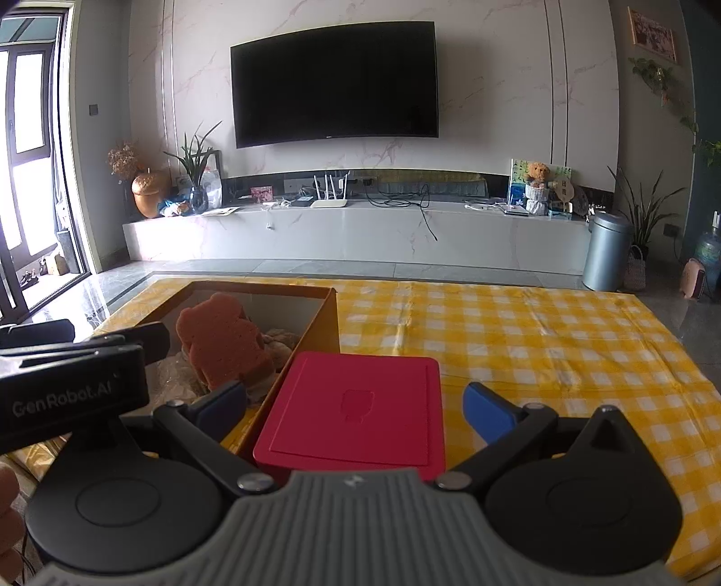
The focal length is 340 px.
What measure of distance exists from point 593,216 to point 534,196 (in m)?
0.356

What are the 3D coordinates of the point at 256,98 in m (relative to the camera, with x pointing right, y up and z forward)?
(-0.580, 1.199, 1.650)

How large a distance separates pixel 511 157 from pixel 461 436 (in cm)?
181.4

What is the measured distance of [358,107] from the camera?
1597 millimetres

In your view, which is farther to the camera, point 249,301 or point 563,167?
point 563,167

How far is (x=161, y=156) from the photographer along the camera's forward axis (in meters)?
2.024

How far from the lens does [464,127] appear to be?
5.338 ft

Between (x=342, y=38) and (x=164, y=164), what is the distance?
1540 mm

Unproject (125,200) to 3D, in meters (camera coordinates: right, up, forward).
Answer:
(-1.728, 0.775, 2.023)

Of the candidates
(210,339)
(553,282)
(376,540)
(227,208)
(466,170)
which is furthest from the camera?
(227,208)

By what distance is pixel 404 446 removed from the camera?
0.187 m

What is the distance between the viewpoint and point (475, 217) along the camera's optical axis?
1.629 metres

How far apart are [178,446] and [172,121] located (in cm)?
256.6

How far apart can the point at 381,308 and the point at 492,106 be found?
162.7cm

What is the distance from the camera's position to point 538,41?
49.55 inches

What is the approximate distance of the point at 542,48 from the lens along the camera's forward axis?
127.1 cm

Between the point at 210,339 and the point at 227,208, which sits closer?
the point at 210,339

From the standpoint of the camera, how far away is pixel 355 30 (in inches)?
53.93

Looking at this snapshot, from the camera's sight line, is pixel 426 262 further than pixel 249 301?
Yes

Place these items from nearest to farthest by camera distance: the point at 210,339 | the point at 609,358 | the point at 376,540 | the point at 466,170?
the point at 376,540 < the point at 210,339 < the point at 609,358 < the point at 466,170

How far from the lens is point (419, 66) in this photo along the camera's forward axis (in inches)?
55.76

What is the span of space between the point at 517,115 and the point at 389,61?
768 millimetres

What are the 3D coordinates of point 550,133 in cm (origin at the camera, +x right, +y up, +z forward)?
(111.2, 97.4, 151.8)
